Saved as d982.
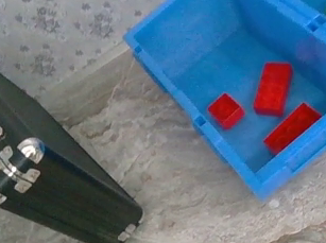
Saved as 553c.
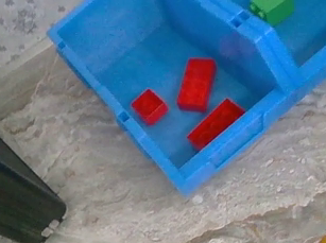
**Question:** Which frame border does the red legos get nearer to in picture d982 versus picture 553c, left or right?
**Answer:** right

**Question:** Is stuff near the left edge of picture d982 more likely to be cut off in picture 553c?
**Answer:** yes

